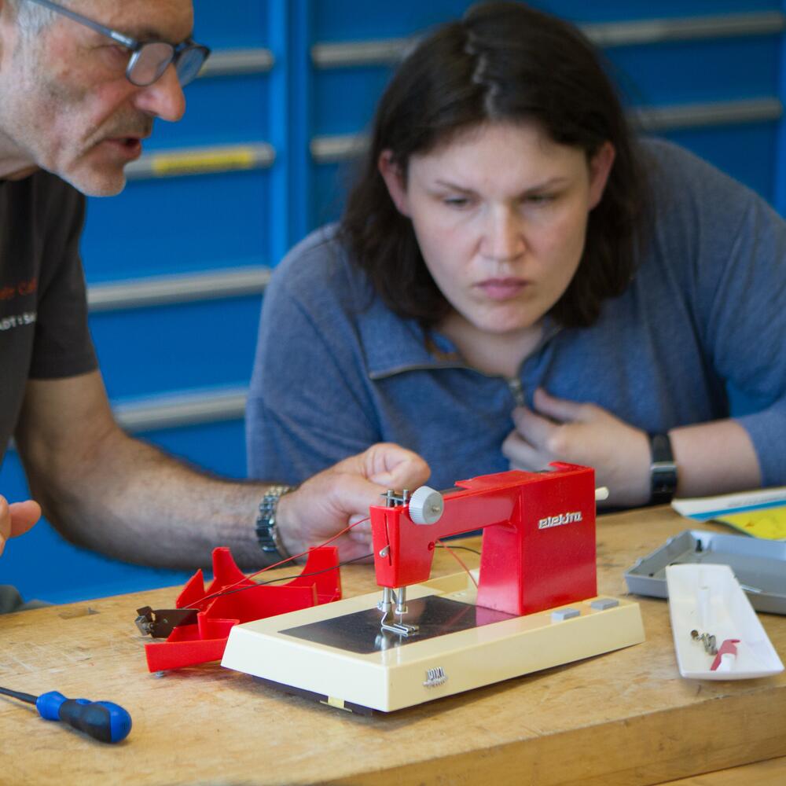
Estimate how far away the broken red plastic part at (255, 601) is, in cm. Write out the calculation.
Opposite edges: (144, 646), (337, 548)
Physical size ≈ 14.1 cm
Size in pixels = √((337 − 144)² + (646 − 548)²) = 216 px
Focal length ≈ 2960 px
Depth = focal length × physical size ÷ size in pixels = 2960 × 14.1 ÷ 216 = 193.2 cm
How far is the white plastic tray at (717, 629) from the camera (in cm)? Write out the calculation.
Opposite edges: (676, 661), (781, 661)
Physical size ≈ 6.9 cm
Size in pixels = 781 − 676 = 105 px
Depth = focal length × physical size ÷ size in pixels = 2960 × 6.9 ÷ 105 = 194.5 cm
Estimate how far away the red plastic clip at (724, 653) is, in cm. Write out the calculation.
Opposite edges: (732, 639), (717, 671)
Physical size ≈ 2.2 cm
Size in pixels = √((732 − 717)² + (671 − 639)²) = 35 px
Depth = focal length × physical size ÷ size in pixels = 2960 × 2.2 ÷ 35 = 186.1 cm
